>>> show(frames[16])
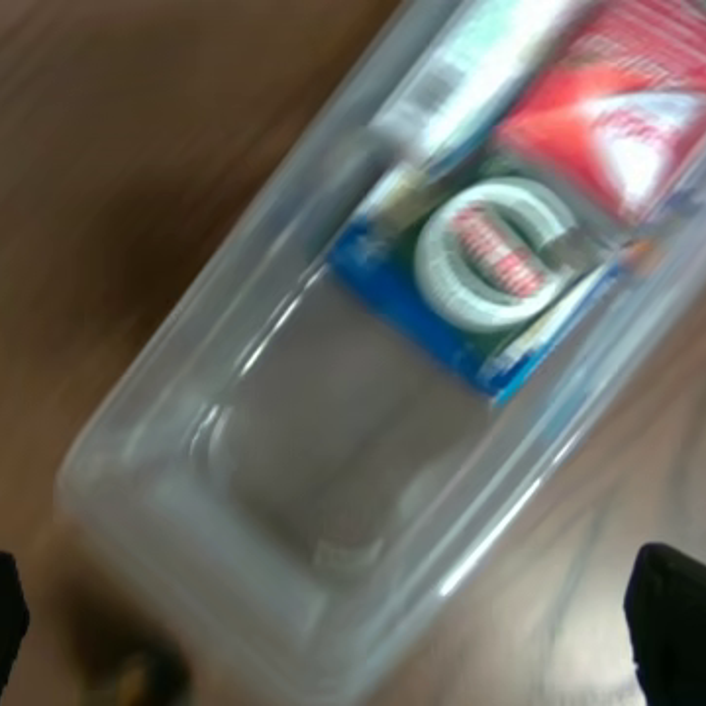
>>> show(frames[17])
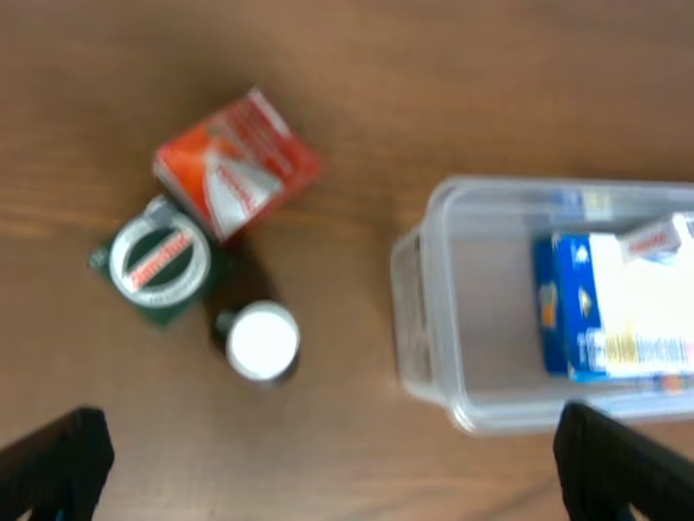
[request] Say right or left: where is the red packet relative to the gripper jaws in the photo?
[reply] left
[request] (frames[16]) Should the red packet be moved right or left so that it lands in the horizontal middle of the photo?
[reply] left
